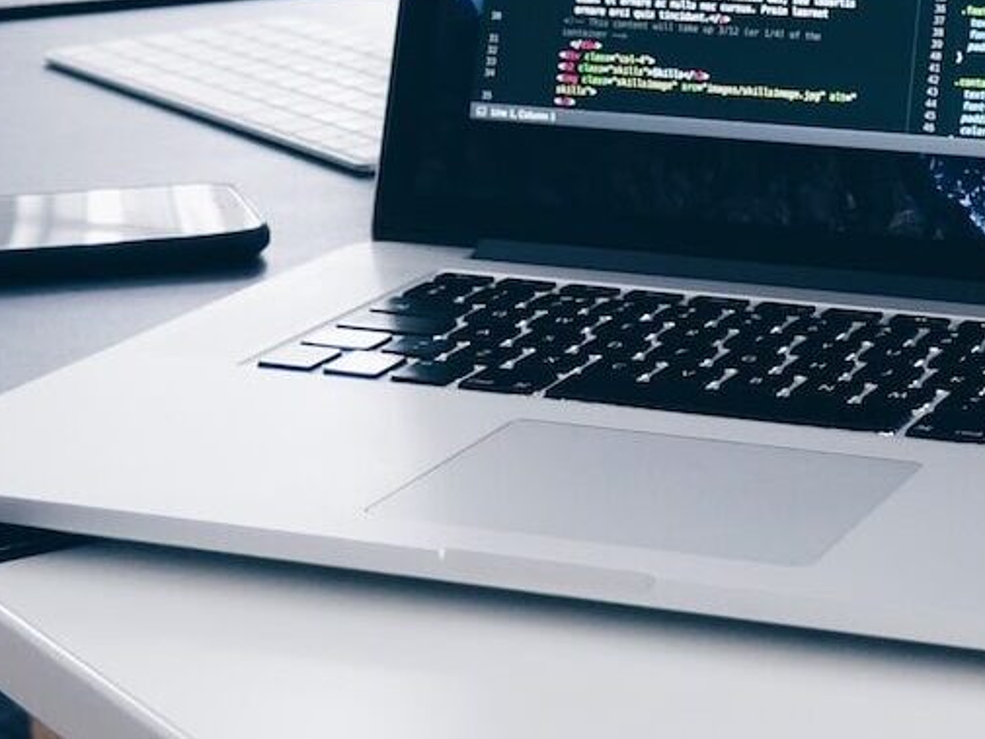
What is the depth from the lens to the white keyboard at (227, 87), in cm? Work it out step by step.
Opposite edges: (52, 52), (378, 168)
Real size parallel to the image plane ≈ 15.2 cm
Size in pixels = √((378 - 52)² + (168 - 52)²) = 346 px
Focal length ≈ 2130 px
Distance from the camera = focal length · real size / size in pixels = 2130 · 15.2 / 346 = 93.6 cm
